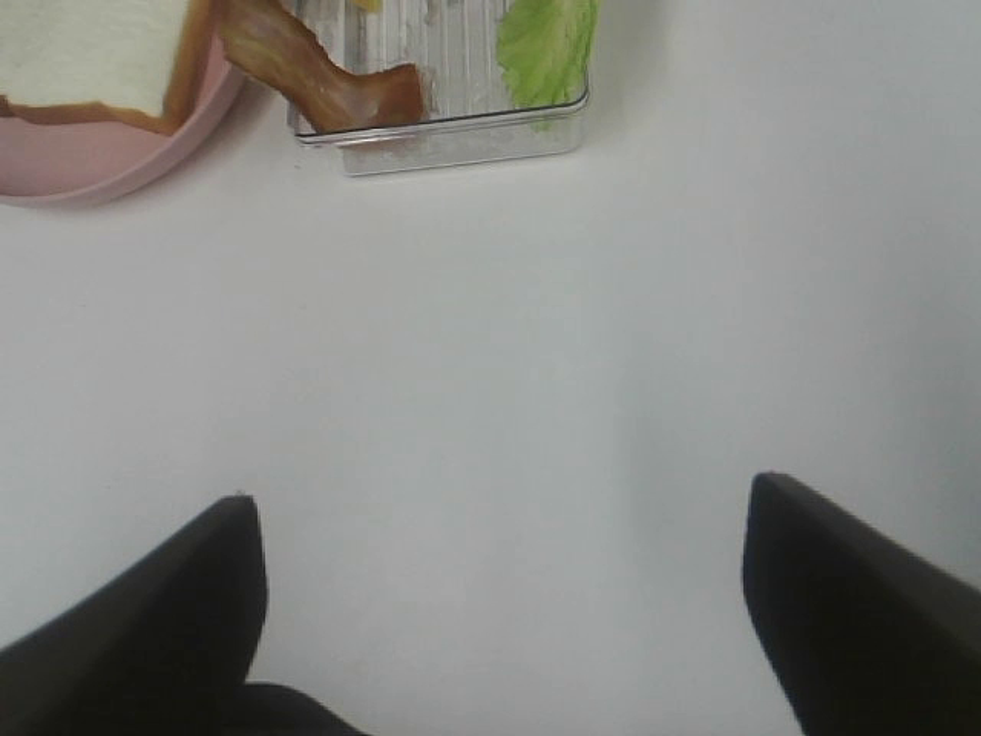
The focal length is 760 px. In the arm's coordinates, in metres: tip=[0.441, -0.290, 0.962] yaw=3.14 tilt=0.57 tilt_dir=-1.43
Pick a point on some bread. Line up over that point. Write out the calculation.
Bread: pixel (80, 60)
Going straight down, the gripper lands at: (526, 512)
Error right in the picture ≈ -0.215 m
Error up in the picture ≈ 0.217 m
Picture right, in the arm's axes = (cos(yaw), sin(yaw)) = (cos(3.14), sin(3.14)) = (-1.000, 0.002)
Picture up, in the arm's axes = (-sin(yaw), cos(yaw)) = (-0.002, -1.000)
Move = error right × picture right + error up × picture up = -0.215 × (-1.000, 0.002) + 0.217 × (-0.002, -1.000) = (0.215, -0.217) m
Target = tip + move = (0.441, -0.290) + (0.215, -0.217) = (0.656, -0.507) m
Length of the move = √(0.215² + (-0.217)²) = 0.305 m
Lined up before moving (within 0.02 m)? 0.305 ≥ 0.02, so no
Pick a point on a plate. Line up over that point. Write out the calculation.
Plate: pixel (83, 161)
Going straight down, the gripper lands at: (526, 512)
Error right in the picture ≈ -0.219 m
Error up in the picture ≈ 0.172 m
Picture right, in the arm's axes = (cos(yaw), sin(yaw)) = (cos(3.14), sin(3.14)) = (-1.000, 0.002)
Picture up, in the arm's axes = (-sin(yaw), cos(yaw)) = (-0.002, -1.000)
Move = error right × picture right + error up × picture up = -0.219 × (-1.000, 0.002) + 0.172 × (-0.002, -1.000) = (0.219, -0.172) m
Target = tip + move = (0.441, -0.290) + (0.219, -0.172) = (0.660, -0.462) m
Length of the move = √(0.219² + (-0.172)²) = 0.278 m
Lined up before moving (within 0.02 m)? 0.278 ≥ 0.02, so no
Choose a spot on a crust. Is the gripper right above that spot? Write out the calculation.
Crust: pixel (195, 37)
Going straight down, the gripper lands at: (526, 512)
Error right in the picture ≈ -0.161 m
Error up in the picture ≈ 0.231 m
Picture right, in the arm's axes = (cos(yaw), sin(yaw)) = (cos(3.14), sin(3.14)) = (-1.000, 0.002)
Picture up, in the arm's axes = (-sin(yaw), cos(yaw)) = (-0.002, -1.000)
Move = error right × picture right + error up × picture up = -0.161 × (-1.000, 0.002) + 0.231 × (-0.002, -1.000) = (0.161, -0.231) m
Target = tip + move = (0.441, -0.290) + (0.161, -0.231) = (0.602, -0.521) m
Length of the move = √(0.161² + (-0.231)²) = 0.282 m
Lined up (within 0.02 m)? 0.282 ≥ 0.02, so no
